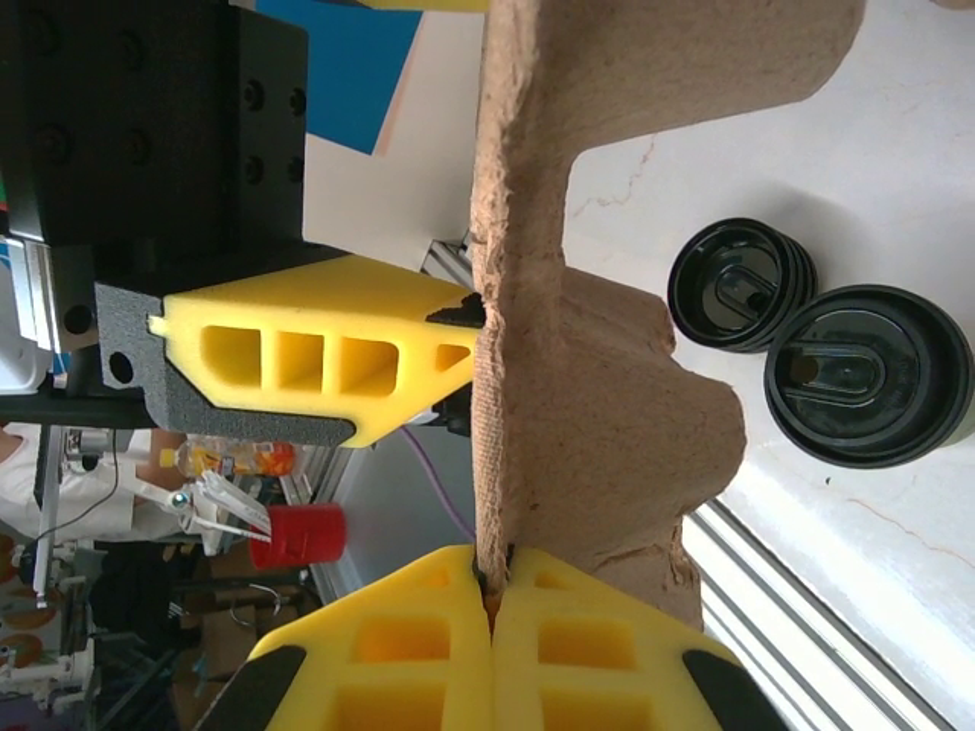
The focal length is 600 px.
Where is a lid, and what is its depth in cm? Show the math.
Location: (869, 369)
Opposite edges: (869, 285), (869, 466)
Size in pixels = 466 − 285 = 181 px
Physical size ≈ 8.6 cm
Depth = focal length × physical size ÷ size in pixels = 600 × 8.6 ÷ 181 = 28.5 cm
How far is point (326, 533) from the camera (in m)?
0.892
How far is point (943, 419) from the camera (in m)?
0.258
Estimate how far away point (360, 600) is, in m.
0.073
